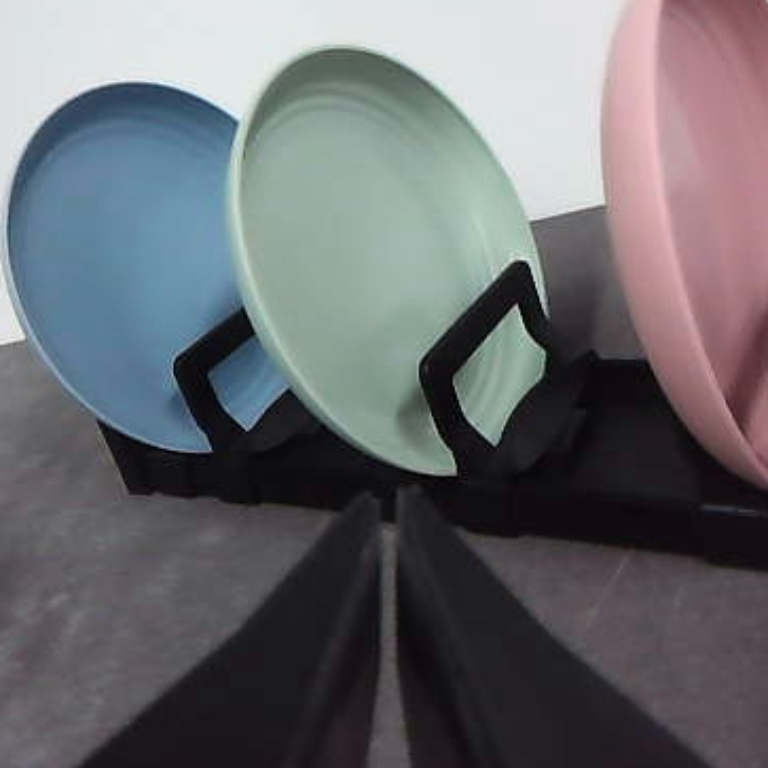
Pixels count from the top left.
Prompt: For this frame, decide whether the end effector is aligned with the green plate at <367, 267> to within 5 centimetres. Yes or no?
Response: no

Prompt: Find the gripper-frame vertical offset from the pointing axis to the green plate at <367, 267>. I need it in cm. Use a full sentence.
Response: The up/down move of the end effector in its own frame that lines it up with the green plate at <367, 267> is 7.5 centimetres down.

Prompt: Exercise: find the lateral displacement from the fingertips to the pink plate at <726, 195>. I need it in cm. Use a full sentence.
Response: To line the gripper up with the pink plate at <726, 195>, it needs to move 14.2 centimetres right.

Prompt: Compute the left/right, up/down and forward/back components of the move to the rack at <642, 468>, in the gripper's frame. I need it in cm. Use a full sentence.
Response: The TCP reaches the rack at <642, 468> after a tool-frame translation of 10.9 centimetres right, 14.3 centimetres down and 24.6 centimetres forward.

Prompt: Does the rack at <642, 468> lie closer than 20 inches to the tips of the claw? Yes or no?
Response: yes

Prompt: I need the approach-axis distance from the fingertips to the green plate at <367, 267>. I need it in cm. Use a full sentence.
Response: Depth-wise, along the approach, the green plate at <367, 267> lies in front of the fingers by 31.2 centimetres.

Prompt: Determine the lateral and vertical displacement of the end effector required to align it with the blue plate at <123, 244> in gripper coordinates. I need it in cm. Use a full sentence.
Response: The in-plane displacement from the gripper axis to the blue plate at <123, 244> amounts to 13.7 centimetres left and 8.5 centimetres down.

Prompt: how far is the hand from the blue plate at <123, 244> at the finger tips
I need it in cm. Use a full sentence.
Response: The straight-line distance between the gripper tips and the blue plate at <123, 244> is 41.0 centimetres.

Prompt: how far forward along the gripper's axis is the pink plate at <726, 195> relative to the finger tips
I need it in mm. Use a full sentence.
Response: Ignoring sideways offset, the pink plate at <726, 195> is ahead of the fingertips along the tool axis by 279 millimetres.

